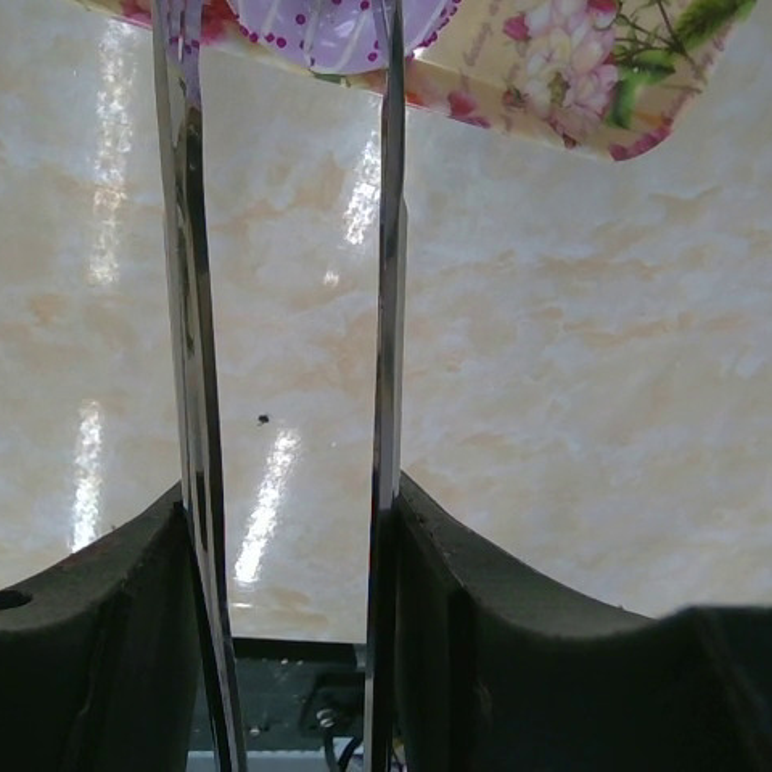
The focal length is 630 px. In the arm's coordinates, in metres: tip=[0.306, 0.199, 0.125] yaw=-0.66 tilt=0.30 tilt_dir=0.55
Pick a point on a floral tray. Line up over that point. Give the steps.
Floral tray: pixel (594, 76)
Going straight down, the gripper lands at: (269, 282)
Gap right in the picture ≈ 0.107 m
Gap up in the picture ≈ 0.073 m
Picture right, in the arm's axes = (cos(yaw), sin(yaw)) = (cos(-0.66), sin(-0.66)) = (0.790, -0.613)
Picture up, in the arm's axes = (-sin(yaw), cos(yaw)) = (0.613, 0.790)
Move = gap right × picture right + gap up × picture up = 0.107 × (0.790, -0.613) + 0.073 × (0.613, 0.790) = (0.129, -0.008) m
New position = tip + move = (0.306, 0.199) + (0.129, -0.008) = (0.435, 0.191) m
Length of the move = √(0.129² + (-0.008)²) = 0.129 m
Lined up to begin with (within 0.02 m)? 0.129 ≥ 0.02, so no
